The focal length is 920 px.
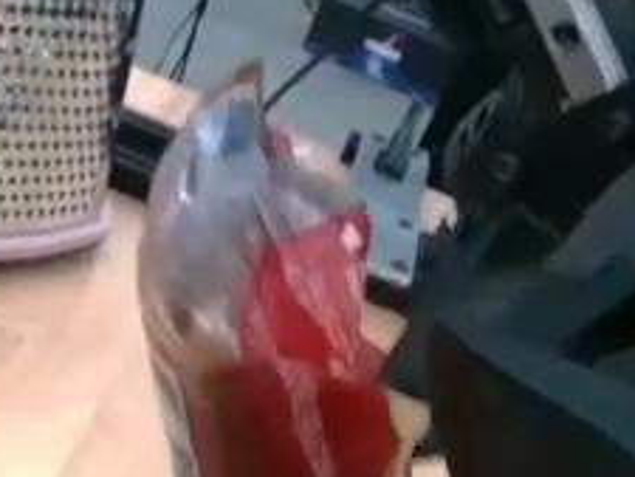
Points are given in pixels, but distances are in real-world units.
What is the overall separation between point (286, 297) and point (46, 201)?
37.5 centimetres

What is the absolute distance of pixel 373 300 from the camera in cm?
55.6

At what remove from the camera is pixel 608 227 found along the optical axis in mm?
165

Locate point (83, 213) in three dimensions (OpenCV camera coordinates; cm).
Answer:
(-12.5, -1.3, 47.4)

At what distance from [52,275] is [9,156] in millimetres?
74

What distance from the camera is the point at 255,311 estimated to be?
9.9 centimetres

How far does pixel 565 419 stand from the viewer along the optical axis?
88 millimetres

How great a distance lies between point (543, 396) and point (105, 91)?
38.5 centimetres

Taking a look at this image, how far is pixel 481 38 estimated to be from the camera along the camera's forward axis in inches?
8.53

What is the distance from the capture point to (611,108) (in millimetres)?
175

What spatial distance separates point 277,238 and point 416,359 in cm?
7.1

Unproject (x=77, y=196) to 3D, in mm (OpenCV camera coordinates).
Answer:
(-126, -22, 466)

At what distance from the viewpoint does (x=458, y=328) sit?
11.0 centimetres

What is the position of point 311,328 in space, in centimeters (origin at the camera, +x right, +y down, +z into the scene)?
(-0.1, 1.0, 10.3)

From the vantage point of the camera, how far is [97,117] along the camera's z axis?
45.0 cm

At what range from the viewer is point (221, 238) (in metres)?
0.10

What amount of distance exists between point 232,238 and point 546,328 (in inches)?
2.82
